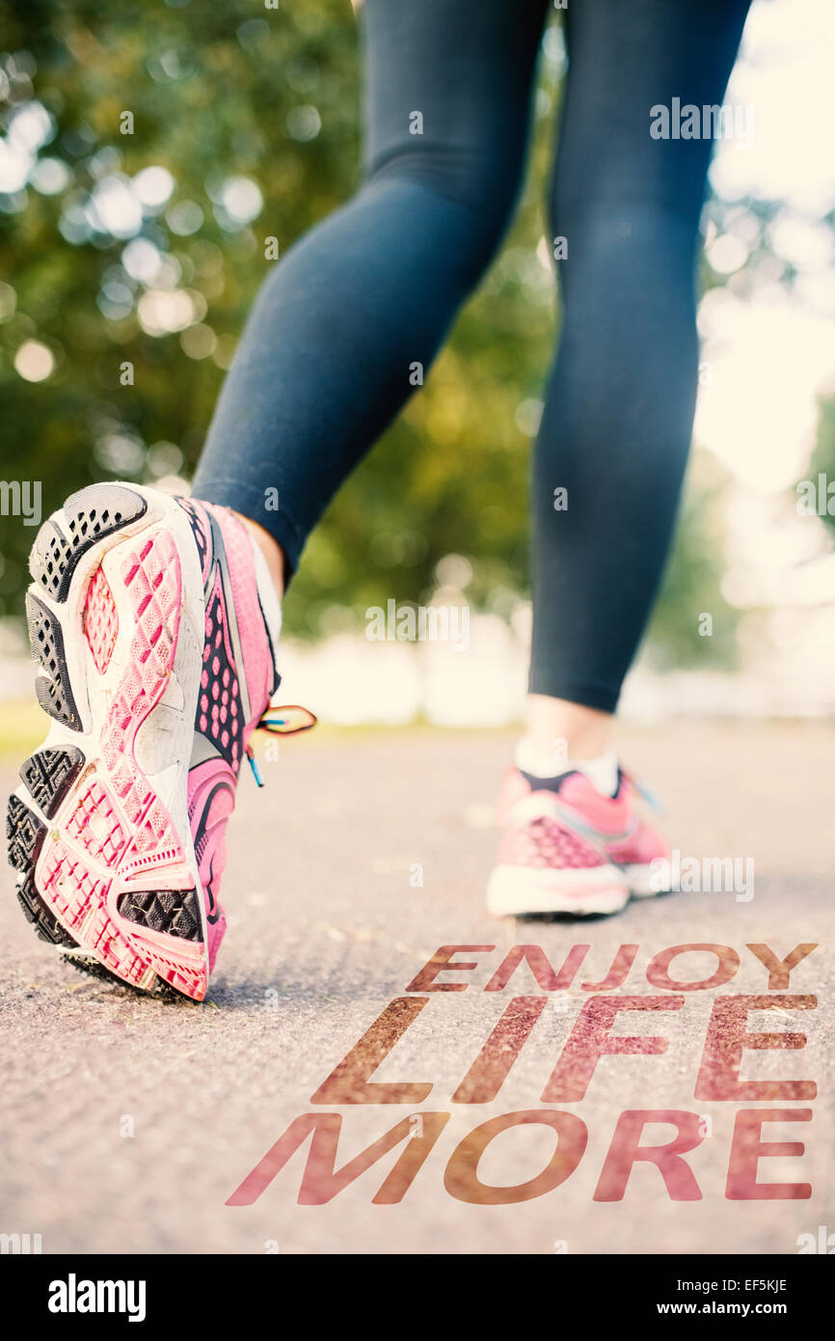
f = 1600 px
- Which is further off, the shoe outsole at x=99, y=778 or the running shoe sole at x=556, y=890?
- The running shoe sole.
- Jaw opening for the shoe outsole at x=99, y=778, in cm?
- 9.7cm.
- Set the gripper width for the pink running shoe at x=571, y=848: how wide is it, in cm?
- 10.2cm.
